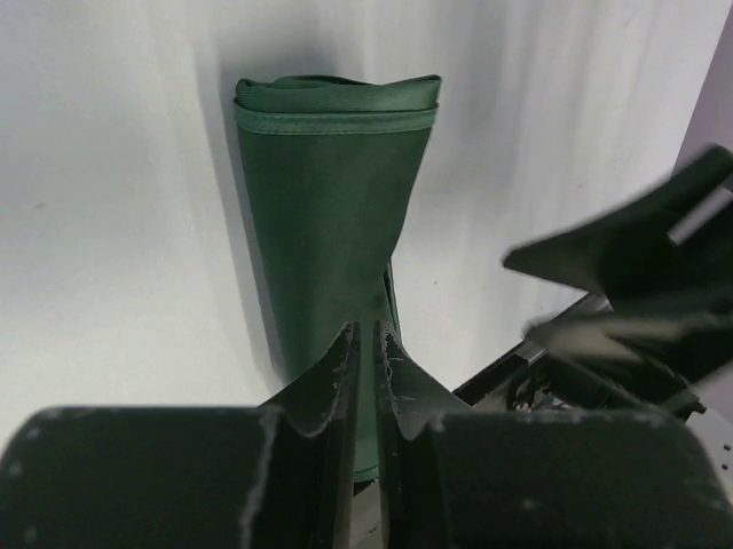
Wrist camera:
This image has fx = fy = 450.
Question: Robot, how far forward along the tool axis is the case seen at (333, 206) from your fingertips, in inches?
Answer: About 2.2 in, forward only.

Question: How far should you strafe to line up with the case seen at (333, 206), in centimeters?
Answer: For the case seen at (333, 206): 1.3 cm left.

